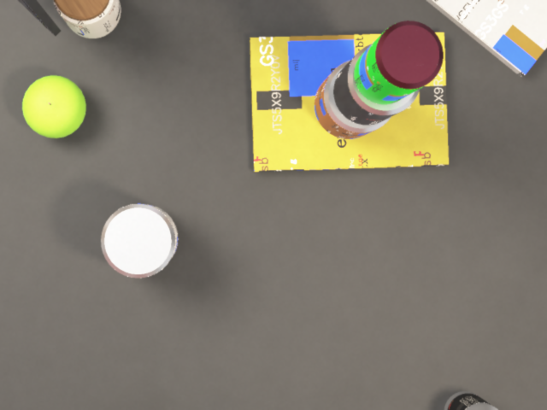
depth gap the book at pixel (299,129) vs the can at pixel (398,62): 1.2 feet
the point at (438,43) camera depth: 2.9 feet
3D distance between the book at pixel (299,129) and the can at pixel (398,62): 1.2 feet
